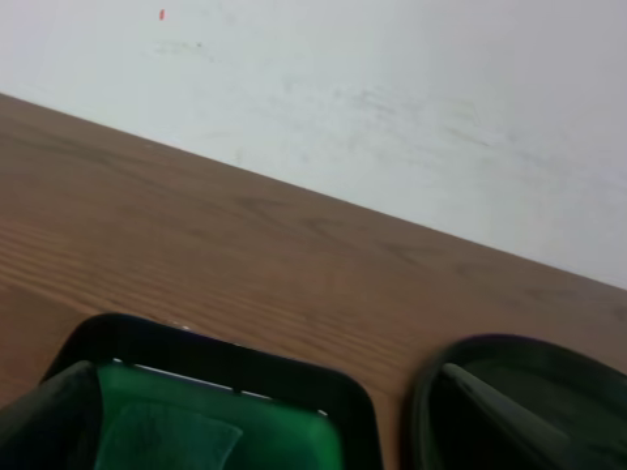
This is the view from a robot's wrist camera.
Prompt: Is the green sponge @ (161, 438) left or right of the robot hand? Reply in plain English.
Response: Hmm, left.

Prompt: In the end effector frame, what up/down move lines me up with the green sponge @ (161, 438)? Reply in plain English.
Response: You need 12.4cm down.

Prompt: How much does the wrist need to advance for the fingertips to be even with the green sponge @ (161, 438)? Reply in plain English.
Response: Around 8.4cm forward.

